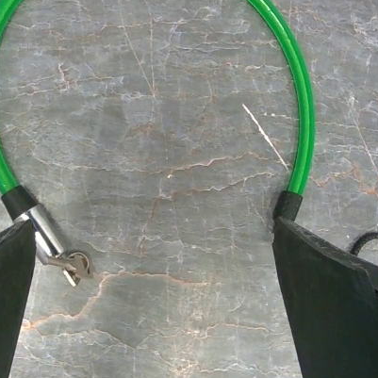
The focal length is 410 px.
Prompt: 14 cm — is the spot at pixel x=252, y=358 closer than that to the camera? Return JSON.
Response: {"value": false}

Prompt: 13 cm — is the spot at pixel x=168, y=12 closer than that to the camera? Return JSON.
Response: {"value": false}

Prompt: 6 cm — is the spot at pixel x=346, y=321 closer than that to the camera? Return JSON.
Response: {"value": false}

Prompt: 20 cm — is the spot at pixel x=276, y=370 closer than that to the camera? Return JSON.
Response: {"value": false}

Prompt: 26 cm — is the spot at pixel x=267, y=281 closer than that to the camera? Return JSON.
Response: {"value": false}

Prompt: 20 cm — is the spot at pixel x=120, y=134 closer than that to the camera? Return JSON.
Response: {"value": false}

